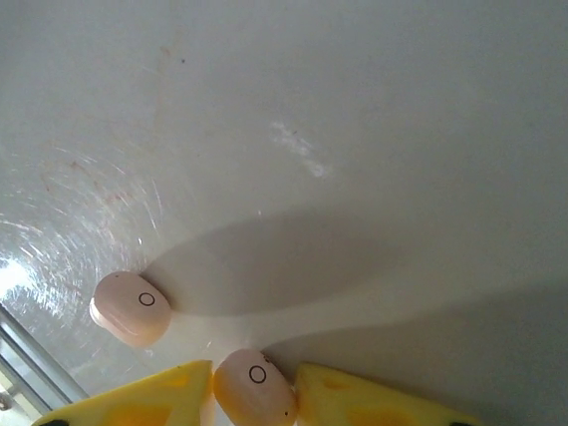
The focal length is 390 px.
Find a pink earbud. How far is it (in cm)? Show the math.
Pixel: (254, 392)
Edges: (230, 418), (282, 376)
Size in the image = √((282 - 230)² + (418 - 376)²) = 67 px
Physical size ≈ 1.5 cm
Distance from the camera = focal length × physical size / size in the image = 390 × 1.5 / 67 = 8.7 cm
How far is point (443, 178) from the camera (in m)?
0.057
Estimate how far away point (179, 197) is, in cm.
8.7
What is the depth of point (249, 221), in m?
0.080
